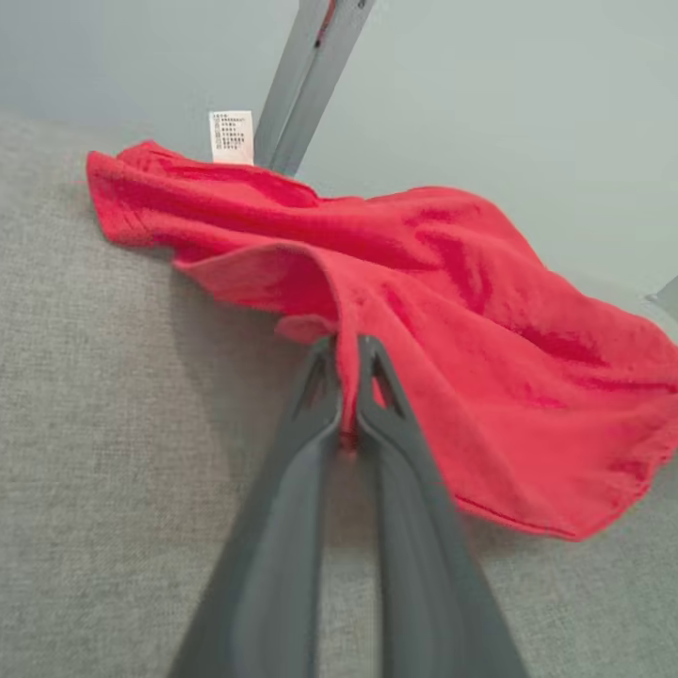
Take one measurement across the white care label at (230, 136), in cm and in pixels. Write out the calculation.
Real size ≈ 3.1 cm
Edges: (230, 112), (232, 163)
Size in pixels = √((232 − 230)² + (163 − 112)²) = 51 px
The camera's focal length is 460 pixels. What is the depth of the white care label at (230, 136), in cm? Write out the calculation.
Distance = focal length × real size / size in pixels = 460 × 3.1 / 51 = 28.0 cm
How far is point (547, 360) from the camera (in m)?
0.29
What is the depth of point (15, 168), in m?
0.23
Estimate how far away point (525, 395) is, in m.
0.26
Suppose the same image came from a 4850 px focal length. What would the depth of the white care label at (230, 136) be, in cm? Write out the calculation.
Distance = focal length × real size / size in pixels = 4850 × 3.1 / 51 = 294.8 cm
